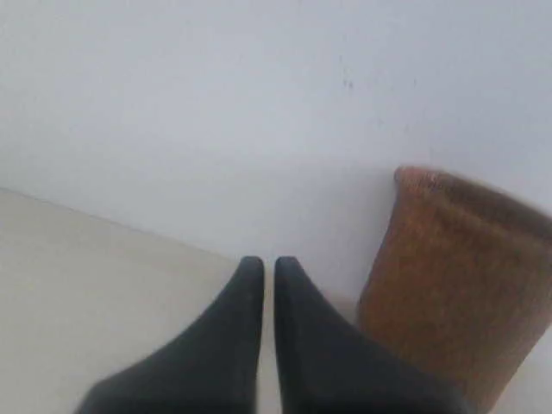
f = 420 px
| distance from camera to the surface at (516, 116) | 61.7 centimetres |
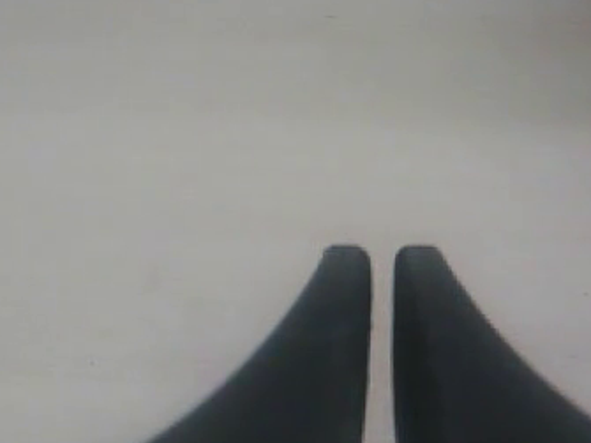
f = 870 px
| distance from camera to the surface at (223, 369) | 36.2 centimetres |
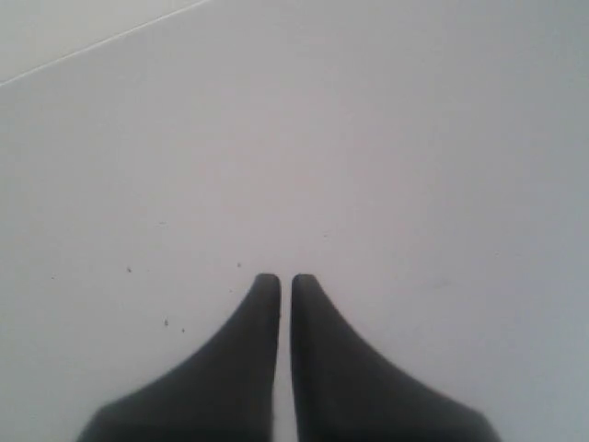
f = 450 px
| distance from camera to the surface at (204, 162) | 52.5 centimetres |
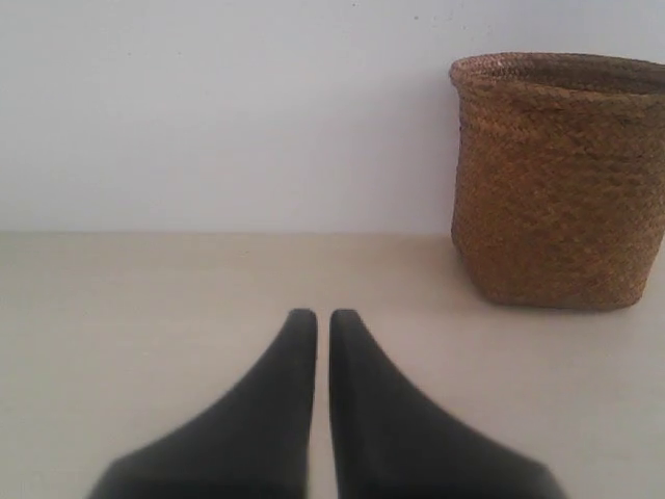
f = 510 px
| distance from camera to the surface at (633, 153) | 41.9 centimetres |
